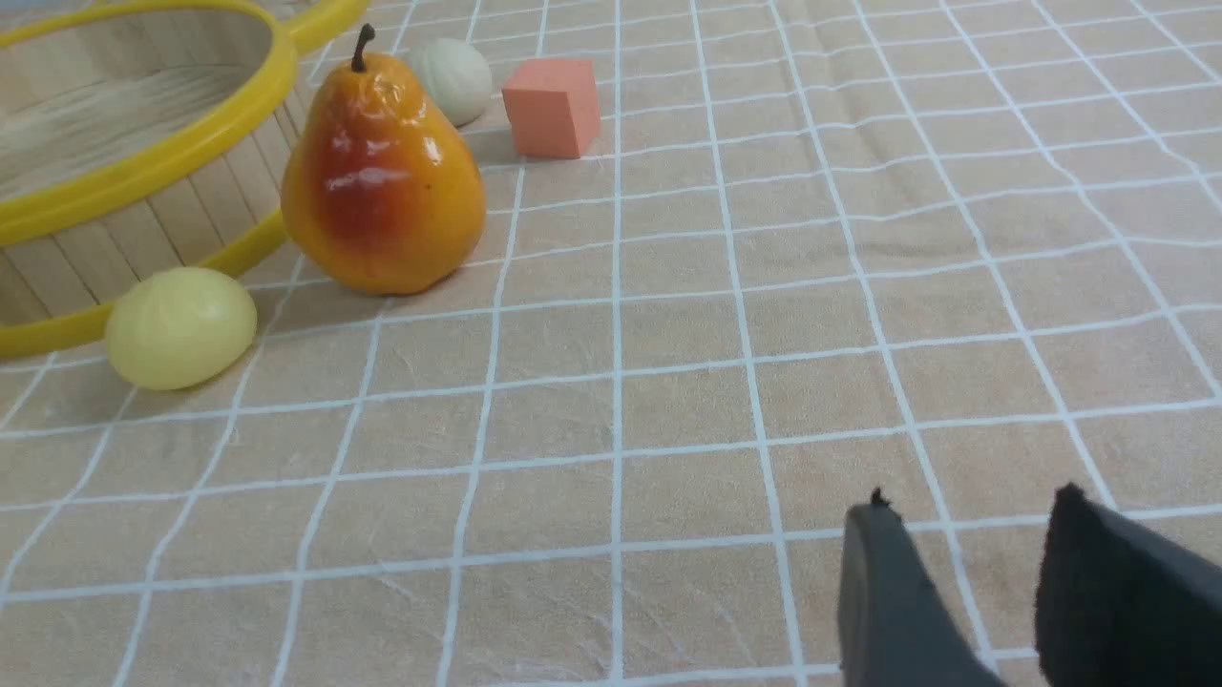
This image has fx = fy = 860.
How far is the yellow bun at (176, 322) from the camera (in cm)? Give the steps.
Physical span ≈ 4.4 cm
Edge pixels: (150, 277), (210, 379)
Span in the image = √((210 − 150)² + (379 − 277)²) = 118 px
Depth = focal length × physical span ÷ span in the image = 860 × 4.4 ÷ 118 = 32.1 cm
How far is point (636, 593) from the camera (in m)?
0.25
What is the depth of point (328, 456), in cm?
30.4
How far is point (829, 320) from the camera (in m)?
0.32
